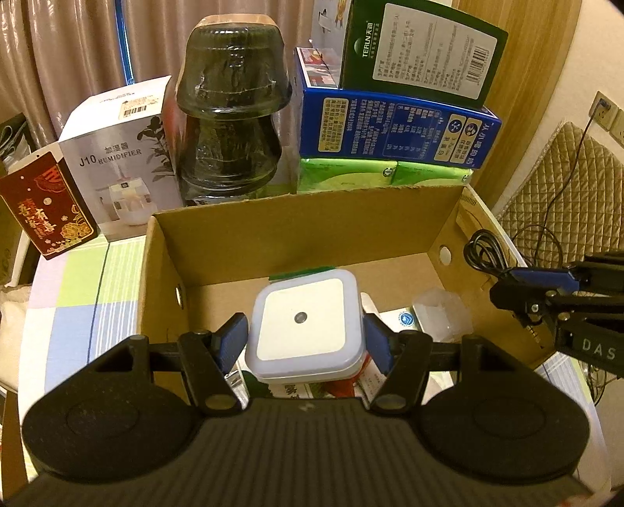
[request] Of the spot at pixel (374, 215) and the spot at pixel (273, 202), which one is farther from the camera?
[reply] the spot at pixel (374, 215)
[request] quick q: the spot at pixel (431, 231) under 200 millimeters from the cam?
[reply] no
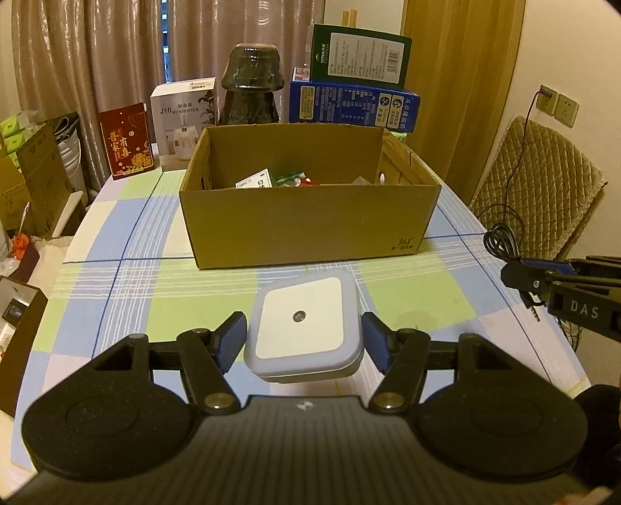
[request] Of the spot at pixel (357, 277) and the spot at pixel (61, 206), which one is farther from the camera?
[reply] the spot at pixel (61, 206)
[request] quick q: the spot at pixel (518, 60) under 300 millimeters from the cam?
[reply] no
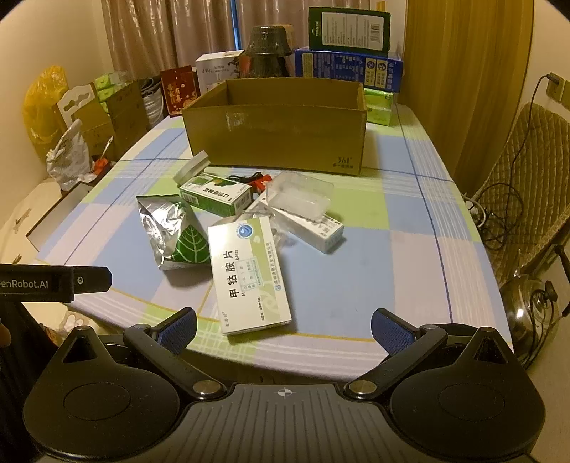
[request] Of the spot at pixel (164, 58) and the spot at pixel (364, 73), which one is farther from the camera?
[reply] the spot at pixel (164, 58)
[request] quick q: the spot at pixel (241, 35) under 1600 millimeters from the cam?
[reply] yes
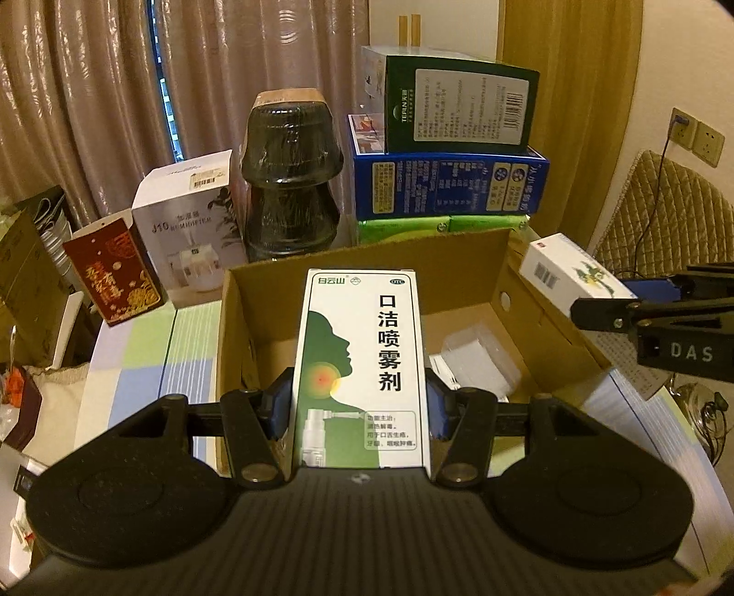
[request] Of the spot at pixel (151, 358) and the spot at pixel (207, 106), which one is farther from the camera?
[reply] the spot at pixel (207, 106)
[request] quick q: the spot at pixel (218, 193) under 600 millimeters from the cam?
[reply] yes
